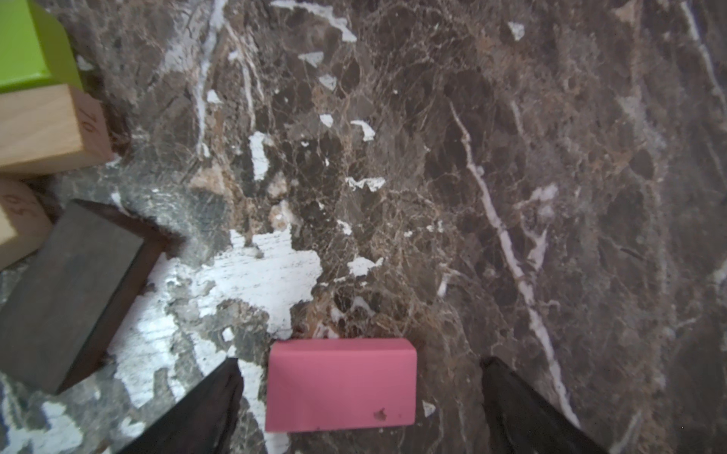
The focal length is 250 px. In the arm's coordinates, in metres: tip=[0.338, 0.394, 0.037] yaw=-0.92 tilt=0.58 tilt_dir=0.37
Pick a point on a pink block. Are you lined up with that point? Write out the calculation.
Pink block: pixel (339, 383)
Where the gripper would land: (358, 363)
Offset right in the image ~ -0.008 m
Offset up in the image ~ -0.007 m
Image right, in the arm's axes = (cos(yaw), sin(yaw)) = (cos(-0.92), sin(-0.92)) = (0.606, -0.796)
Image up, in the arm's axes = (-sin(yaw), cos(yaw)) = (0.796, 0.606)
Move = offset right * image right + offset up * image up = -0.008 * (0.606, -0.796) + (-0.007) * (0.796, 0.606) = (-0.010, 0.002) m
Goal = tip + move = (0.338, 0.394) + (-0.010, 0.002) = (0.328, 0.396) m
Length of the move = sqrt((-0.010)**2 + 0.002**2) = 0.010 m
Lined up (within 0.02 m)? 0.010 < 0.02, so yes
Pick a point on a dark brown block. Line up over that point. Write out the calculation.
Dark brown block: pixel (77, 290)
Where the gripper would land: (358, 363)
Offset right in the image ~ -0.103 m
Offset up in the image ~ 0.028 m
Image right, in the arm's axes = (cos(yaw), sin(yaw)) = (cos(-0.92), sin(-0.92)) = (0.606, -0.796)
Image up, in the arm's axes = (-sin(yaw), cos(yaw)) = (0.796, 0.606)
Move = offset right * image right + offset up * image up = -0.103 * (0.606, -0.796) + 0.028 * (0.796, 0.606) = (-0.040, 0.099) m
Goal = tip + move = (0.338, 0.394) + (-0.040, 0.099) = (0.298, 0.493) m
Length of the move = sqrt((-0.040)**2 + 0.099**2) = 0.107 m
Lined up to begin with (within 0.02 m)? 0.107 >= 0.02, so no
